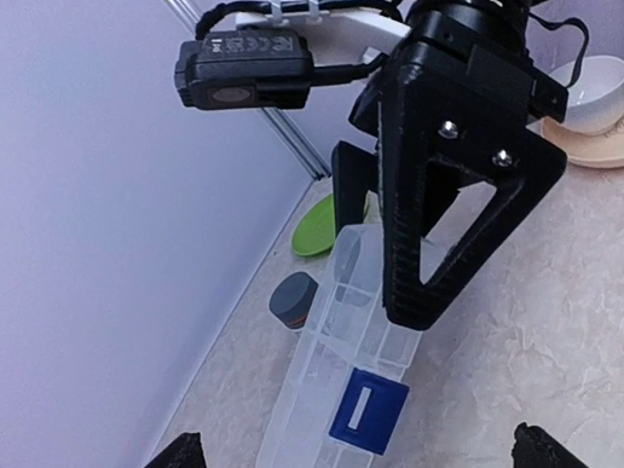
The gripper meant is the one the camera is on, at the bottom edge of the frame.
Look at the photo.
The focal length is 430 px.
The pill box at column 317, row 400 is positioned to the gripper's left.
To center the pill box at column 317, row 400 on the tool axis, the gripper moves 0.016 meters left and 0.044 meters down.
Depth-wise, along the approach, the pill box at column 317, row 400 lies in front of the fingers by 0.060 meters.
